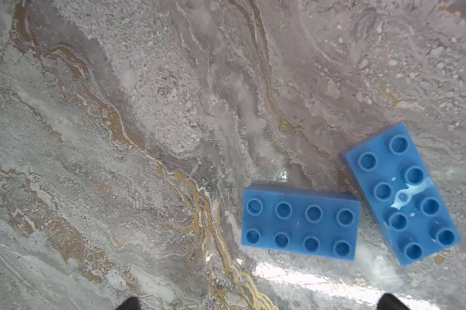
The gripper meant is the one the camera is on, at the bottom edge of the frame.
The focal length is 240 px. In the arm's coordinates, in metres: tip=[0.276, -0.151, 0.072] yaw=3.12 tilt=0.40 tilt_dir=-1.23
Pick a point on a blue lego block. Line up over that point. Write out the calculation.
Blue lego block: at (303, 221)
Spot straight below the gripper: (275, 243)
Error right in the picture: about 0.017 m
Error up in the picture: about 0.020 m
Picture right, in the arm's axes = (cos(yaw), sin(yaw)) = (cos(3.12), sin(3.12)) = (-1.000, 0.022)
Picture up, in the arm's axes = (-sin(yaw), cos(yaw)) = (-0.022, -1.000)
Move = error right * picture right + error up * picture up = 0.017 * (-1.000, 0.022) + 0.020 * (-0.022, -1.000) = (-0.017, -0.020) m
Goal = tip + move = (0.276, -0.151) + (-0.017, -0.020) = (0.259, -0.171) m
Distance to move = sqrt((-0.017)^2 + (-0.020)^2) = 0.026 m
Lined up to begin with (within 0.02 m)? 0.026 >= 0.02, so no
